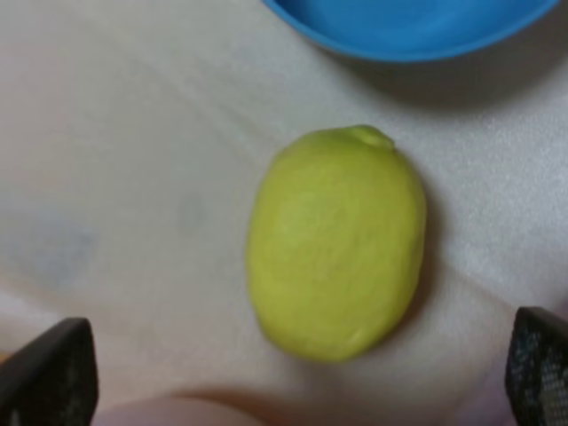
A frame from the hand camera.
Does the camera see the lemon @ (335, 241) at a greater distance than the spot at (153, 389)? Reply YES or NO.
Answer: YES
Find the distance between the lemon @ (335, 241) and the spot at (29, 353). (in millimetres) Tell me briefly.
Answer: Roughly 85 mm.
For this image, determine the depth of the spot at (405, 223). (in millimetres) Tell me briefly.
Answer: Estimated at 154 mm.
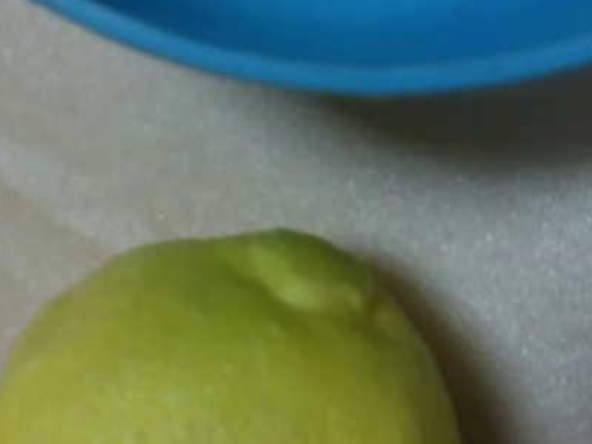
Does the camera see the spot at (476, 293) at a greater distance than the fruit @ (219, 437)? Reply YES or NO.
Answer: YES
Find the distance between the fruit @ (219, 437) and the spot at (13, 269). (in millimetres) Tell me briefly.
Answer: Roughly 65 mm.
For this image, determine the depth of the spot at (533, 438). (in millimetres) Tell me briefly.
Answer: Estimated at 135 mm.
